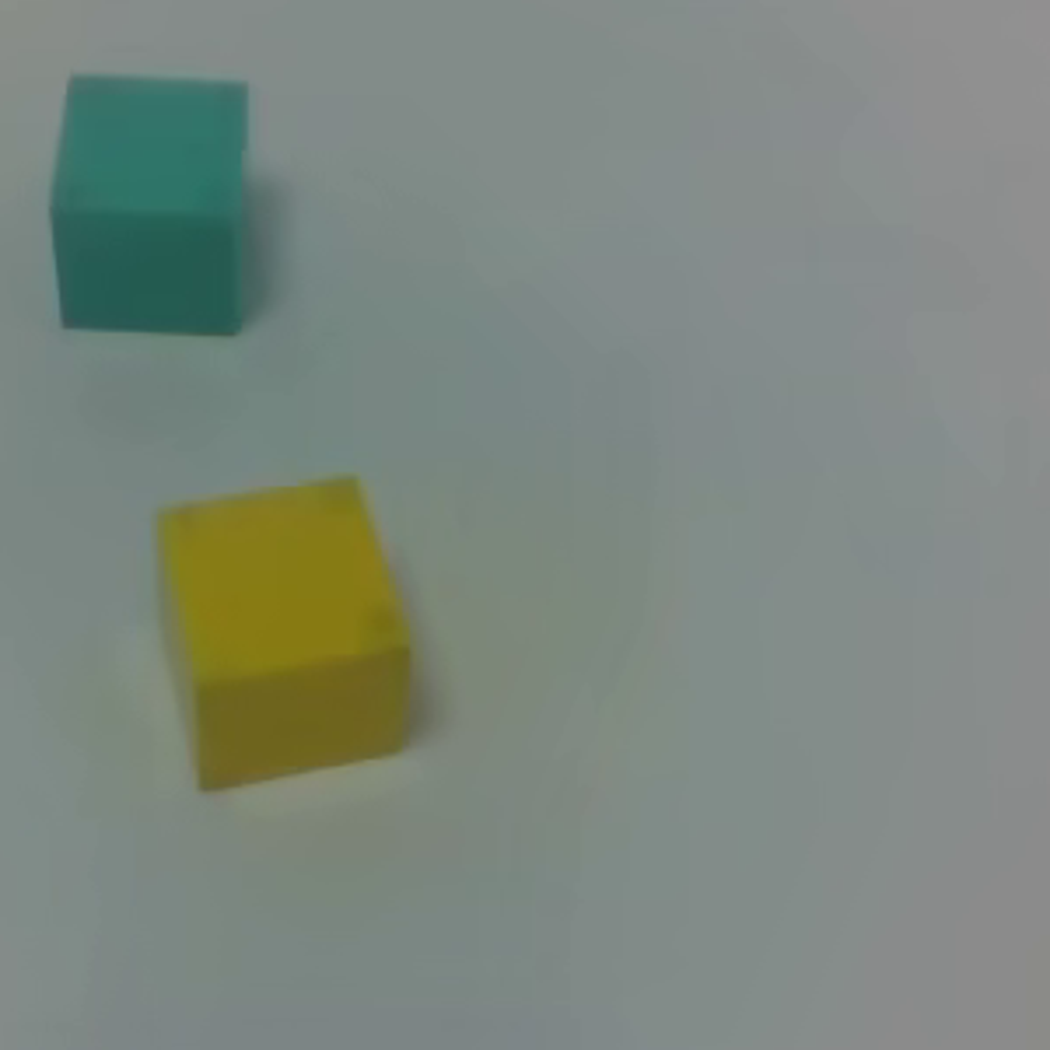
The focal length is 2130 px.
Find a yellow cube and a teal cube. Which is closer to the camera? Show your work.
Yellow cube: pixel (285, 631), depth ≈ 39.6 cm
Teal cube: pixel (152, 201), depth ≈ 47.1 cm
Comparison: 39.6 < 47.1
Closer: yellow cube
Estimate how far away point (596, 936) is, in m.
0.399
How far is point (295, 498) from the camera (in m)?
0.415
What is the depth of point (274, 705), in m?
0.400
